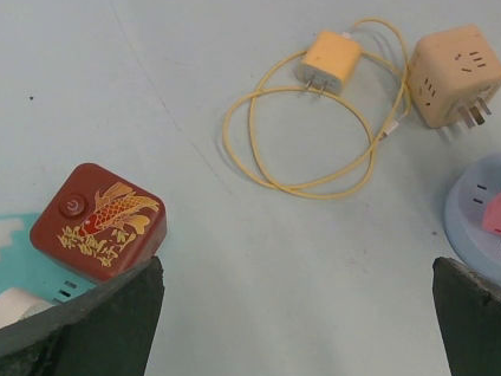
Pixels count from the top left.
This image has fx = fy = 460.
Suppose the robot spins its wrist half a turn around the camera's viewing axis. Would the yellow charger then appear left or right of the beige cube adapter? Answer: right
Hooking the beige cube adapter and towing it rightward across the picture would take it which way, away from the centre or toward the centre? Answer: away from the centre
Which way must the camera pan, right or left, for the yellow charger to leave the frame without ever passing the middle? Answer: left
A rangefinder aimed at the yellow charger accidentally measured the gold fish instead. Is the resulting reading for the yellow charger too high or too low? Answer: too low
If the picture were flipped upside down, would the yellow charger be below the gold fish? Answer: yes
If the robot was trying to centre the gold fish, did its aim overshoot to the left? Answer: no
